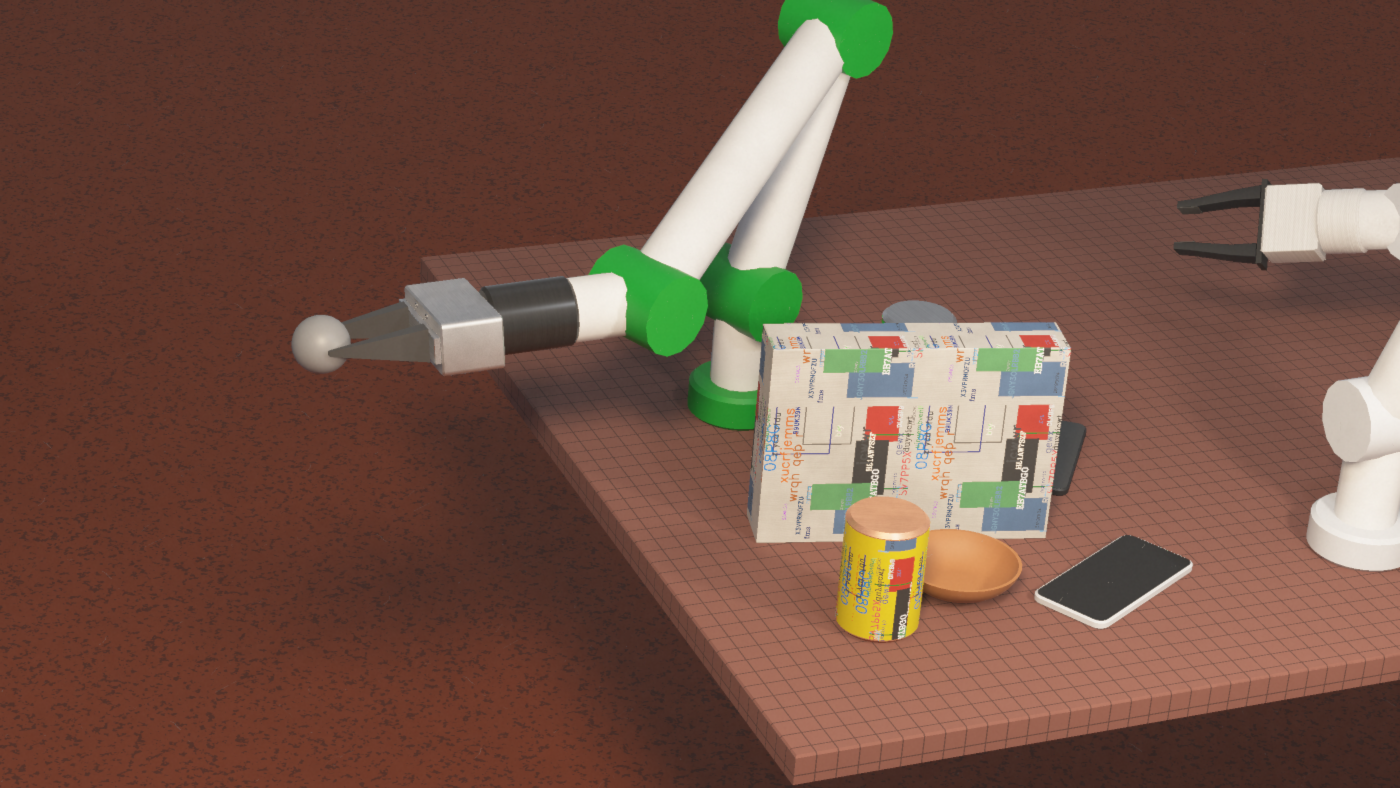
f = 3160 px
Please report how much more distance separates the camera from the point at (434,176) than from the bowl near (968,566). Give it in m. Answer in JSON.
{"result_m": 2.66}

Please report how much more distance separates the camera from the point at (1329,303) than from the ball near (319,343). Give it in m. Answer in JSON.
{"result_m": 0.79}

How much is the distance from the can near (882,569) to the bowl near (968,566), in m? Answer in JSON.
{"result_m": 0.18}

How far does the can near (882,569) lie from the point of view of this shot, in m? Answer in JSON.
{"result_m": 2.73}

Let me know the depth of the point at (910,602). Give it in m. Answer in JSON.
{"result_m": 2.75}

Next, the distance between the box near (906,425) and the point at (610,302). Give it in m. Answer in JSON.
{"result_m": 0.31}

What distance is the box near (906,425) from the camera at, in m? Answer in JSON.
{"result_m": 2.88}

